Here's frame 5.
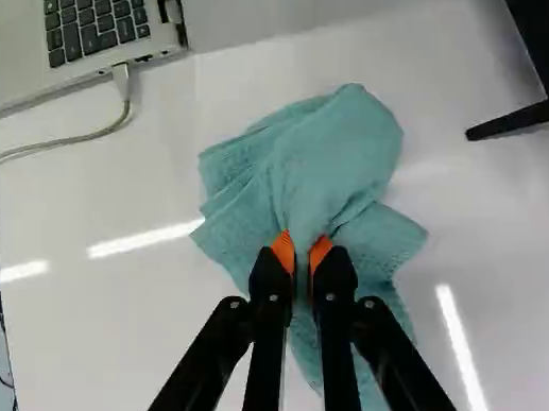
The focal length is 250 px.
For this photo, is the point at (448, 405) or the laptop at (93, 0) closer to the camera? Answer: The point at (448, 405) is closest.
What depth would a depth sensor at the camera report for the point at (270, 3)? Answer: I'd say 24.5 cm.
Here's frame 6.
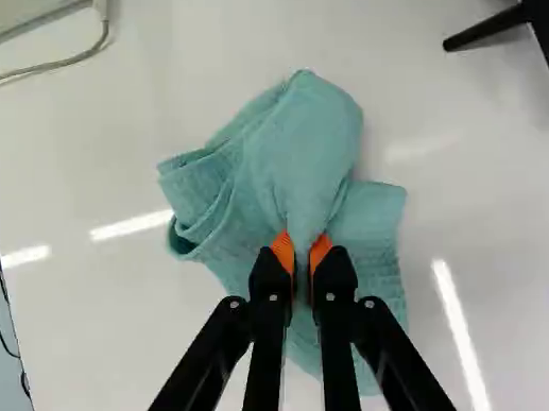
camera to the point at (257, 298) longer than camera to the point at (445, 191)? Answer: No.
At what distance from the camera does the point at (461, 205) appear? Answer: Close to 19.8 cm.
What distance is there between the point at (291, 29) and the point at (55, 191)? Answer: My estimate is 25.7 cm.
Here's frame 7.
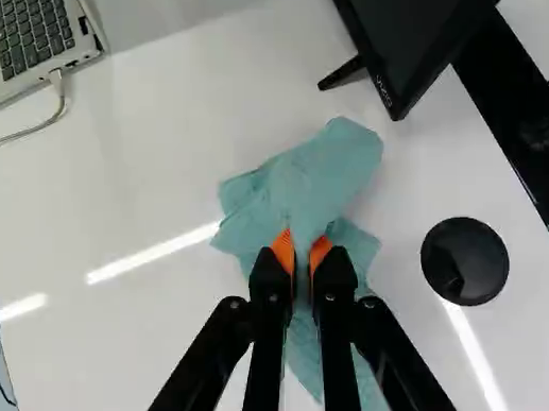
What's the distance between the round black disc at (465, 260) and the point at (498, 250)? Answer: That's roughly 3.7 cm.
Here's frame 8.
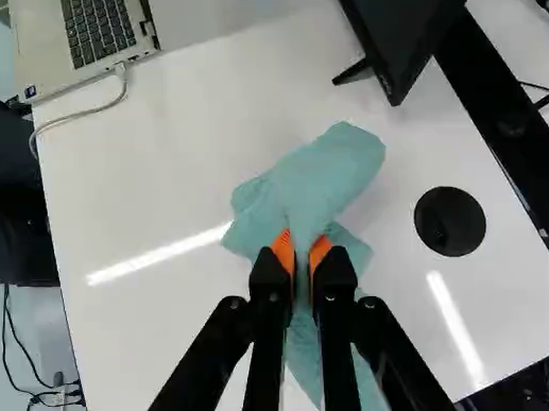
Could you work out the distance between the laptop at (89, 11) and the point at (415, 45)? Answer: Roughly 49.9 cm in a straight line.
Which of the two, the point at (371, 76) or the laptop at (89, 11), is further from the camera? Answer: The laptop at (89, 11) is further away.
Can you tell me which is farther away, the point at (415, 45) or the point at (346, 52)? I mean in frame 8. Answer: The point at (346, 52) is further.
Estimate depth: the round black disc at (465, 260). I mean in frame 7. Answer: That's 24.5 cm.
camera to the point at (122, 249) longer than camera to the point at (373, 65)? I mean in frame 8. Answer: Yes.
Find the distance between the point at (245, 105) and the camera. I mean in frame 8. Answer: Approximately 36.9 cm.
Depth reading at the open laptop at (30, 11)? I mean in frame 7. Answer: Its depth is about 33.9 cm.
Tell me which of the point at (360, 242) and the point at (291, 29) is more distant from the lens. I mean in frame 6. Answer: Farther: the point at (291, 29)
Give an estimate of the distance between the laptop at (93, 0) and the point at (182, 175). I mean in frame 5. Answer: Estimated: 20.0 cm.
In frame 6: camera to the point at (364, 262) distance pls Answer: It's 18.8 cm away.
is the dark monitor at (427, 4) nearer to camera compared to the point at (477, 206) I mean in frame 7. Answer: Yes.
